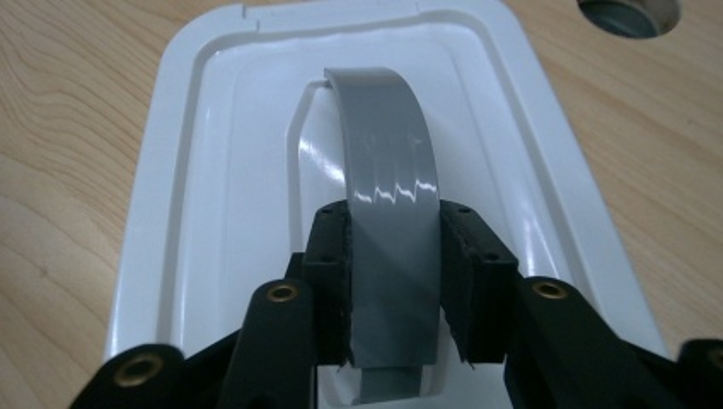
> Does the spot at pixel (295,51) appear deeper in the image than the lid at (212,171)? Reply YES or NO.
YES
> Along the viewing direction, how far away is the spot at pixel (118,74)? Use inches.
7.3 in
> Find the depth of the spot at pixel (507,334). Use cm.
7.4 cm
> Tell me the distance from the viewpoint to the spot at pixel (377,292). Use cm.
8.5 cm
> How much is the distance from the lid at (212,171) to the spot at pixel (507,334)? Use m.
0.126 m
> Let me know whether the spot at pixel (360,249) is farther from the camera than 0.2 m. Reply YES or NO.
NO
